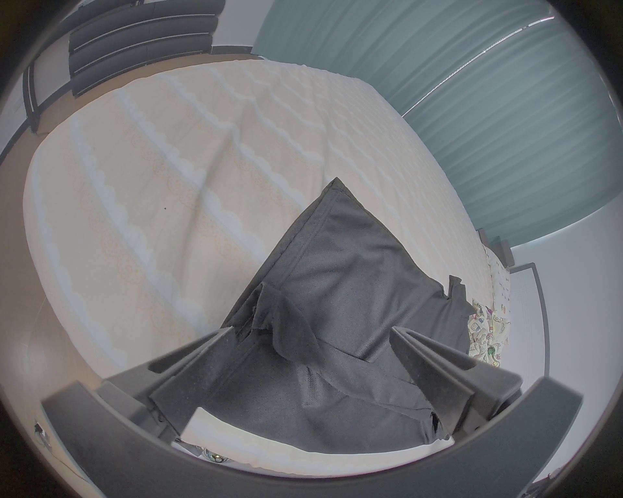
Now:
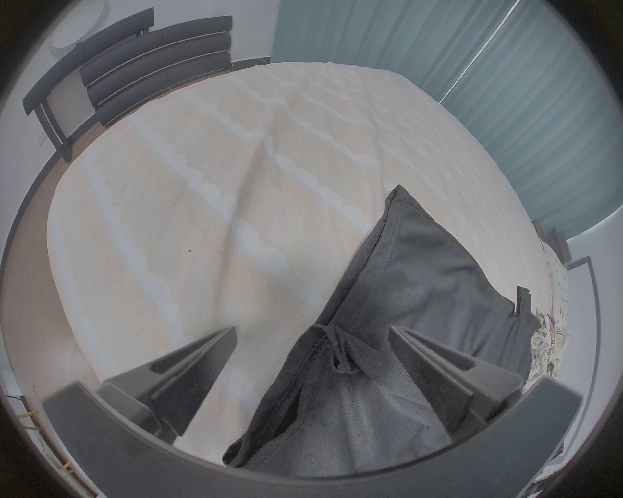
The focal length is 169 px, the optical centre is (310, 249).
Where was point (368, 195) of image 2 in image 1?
[310, 182]
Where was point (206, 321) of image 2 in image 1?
[174, 260]
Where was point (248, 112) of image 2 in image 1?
[222, 104]
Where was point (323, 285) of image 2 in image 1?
[267, 242]
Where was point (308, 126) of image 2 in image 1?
[270, 123]
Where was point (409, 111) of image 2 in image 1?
[366, 119]
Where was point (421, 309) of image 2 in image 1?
[346, 270]
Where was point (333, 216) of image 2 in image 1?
[279, 194]
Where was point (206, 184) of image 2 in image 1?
[182, 159]
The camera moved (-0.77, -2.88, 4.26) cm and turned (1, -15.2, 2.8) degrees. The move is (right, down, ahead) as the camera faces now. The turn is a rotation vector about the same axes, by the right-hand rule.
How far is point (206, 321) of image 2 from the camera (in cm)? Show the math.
Match in image 1: (174, 260)
Lens distortion: too large to triangulate
Depth by eye ≈ 8.9 cm
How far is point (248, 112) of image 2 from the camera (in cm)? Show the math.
Match in image 1: (222, 104)
Lens distortion: too large to triangulate
Depth by eye ≈ 16.8 cm
